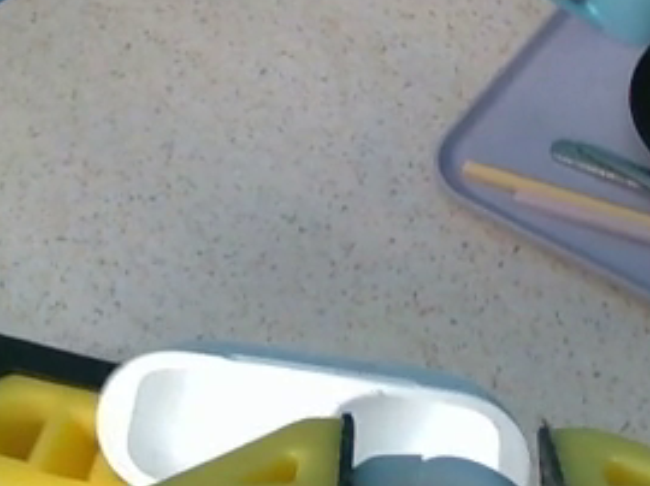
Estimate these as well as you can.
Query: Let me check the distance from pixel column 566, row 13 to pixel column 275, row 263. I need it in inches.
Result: 9.4 in
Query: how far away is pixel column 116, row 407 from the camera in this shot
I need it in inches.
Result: 5.4 in
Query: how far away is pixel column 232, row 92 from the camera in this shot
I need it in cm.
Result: 59.5 cm
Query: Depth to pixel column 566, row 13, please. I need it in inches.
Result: 22.3 in
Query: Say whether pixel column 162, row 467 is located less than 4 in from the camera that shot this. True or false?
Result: False
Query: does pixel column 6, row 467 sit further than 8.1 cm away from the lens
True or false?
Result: True
